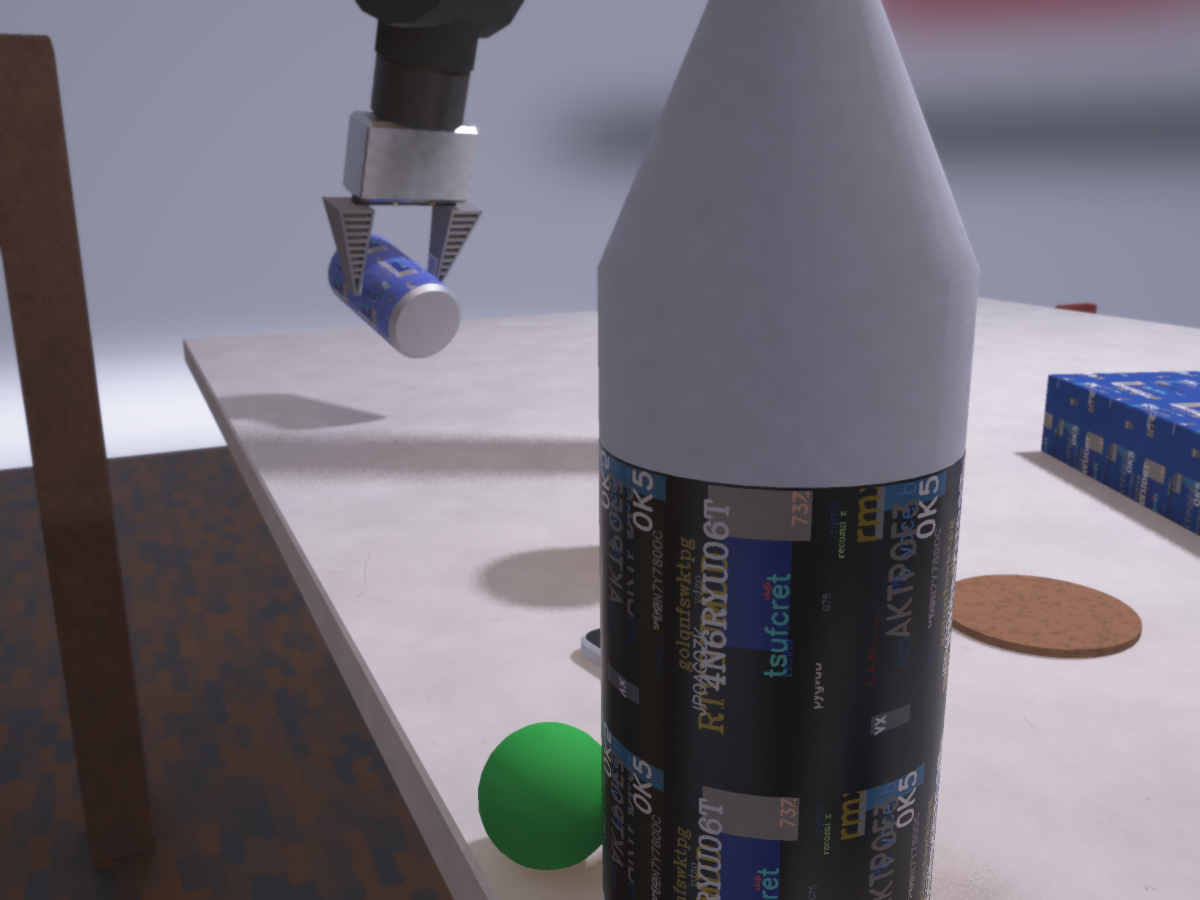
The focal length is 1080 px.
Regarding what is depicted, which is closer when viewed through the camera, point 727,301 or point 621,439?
point 727,301

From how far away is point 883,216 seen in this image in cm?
18.8

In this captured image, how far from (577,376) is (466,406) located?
0.168 m

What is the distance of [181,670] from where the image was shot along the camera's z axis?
248.6 centimetres

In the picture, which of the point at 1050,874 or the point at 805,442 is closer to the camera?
the point at 805,442

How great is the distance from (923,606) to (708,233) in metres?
0.083

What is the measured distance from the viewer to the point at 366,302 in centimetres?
88.2

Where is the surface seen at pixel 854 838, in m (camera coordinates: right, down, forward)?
(0.050, 0.077, 0.214)

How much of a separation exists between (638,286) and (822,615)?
0.228ft

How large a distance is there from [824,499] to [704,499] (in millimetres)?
22

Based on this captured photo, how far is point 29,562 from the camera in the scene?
3.181 metres

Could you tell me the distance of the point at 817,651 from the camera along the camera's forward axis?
20.1 cm

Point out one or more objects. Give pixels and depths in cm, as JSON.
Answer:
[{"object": "ball", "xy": [543, 796], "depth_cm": 30.8}]

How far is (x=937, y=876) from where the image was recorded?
32.3 cm

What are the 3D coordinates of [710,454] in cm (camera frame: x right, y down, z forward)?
(2.0, 0.1, 19.6)

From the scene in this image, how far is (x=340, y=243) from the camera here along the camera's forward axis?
2.817 ft

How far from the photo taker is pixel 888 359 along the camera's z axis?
19.0 centimetres

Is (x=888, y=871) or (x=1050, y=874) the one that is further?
(x=1050, y=874)
